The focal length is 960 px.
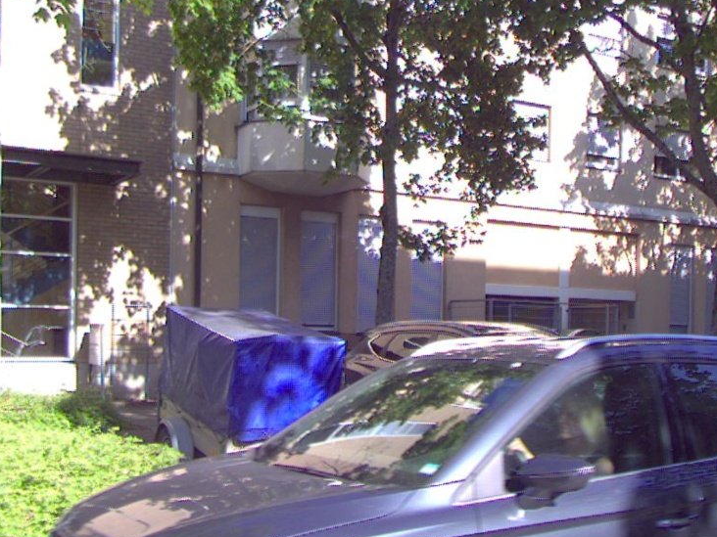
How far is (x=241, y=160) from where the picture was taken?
18.8m

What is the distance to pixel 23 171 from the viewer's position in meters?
17.3

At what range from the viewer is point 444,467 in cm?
370

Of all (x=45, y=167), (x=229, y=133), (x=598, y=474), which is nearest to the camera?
(x=598, y=474)

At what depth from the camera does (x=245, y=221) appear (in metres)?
19.6

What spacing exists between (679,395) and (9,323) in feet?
57.9

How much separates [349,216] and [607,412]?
1692cm

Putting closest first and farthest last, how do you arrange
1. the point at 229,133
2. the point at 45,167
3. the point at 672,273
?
the point at 45,167
the point at 229,133
the point at 672,273

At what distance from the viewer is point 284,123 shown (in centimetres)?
1853

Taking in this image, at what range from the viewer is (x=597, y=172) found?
24431mm

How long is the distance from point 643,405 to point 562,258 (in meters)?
20.1

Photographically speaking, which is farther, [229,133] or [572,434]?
[229,133]

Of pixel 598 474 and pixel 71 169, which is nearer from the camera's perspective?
pixel 598 474

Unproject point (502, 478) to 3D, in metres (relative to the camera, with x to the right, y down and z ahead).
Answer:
(0.51, 0.72, 3.40)

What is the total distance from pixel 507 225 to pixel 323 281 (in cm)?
521

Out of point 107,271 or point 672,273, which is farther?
point 672,273

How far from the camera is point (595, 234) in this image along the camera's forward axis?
24.5 metres

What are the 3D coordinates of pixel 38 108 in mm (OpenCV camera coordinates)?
(-5719, -2740, 17394)

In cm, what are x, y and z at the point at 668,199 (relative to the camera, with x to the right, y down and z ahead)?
(818, -174, 2576)

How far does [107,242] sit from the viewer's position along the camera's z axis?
17929 mm

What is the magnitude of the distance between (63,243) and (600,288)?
13.4 meters

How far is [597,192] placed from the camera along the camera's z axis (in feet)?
80.1

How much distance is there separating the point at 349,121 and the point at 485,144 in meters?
2.61
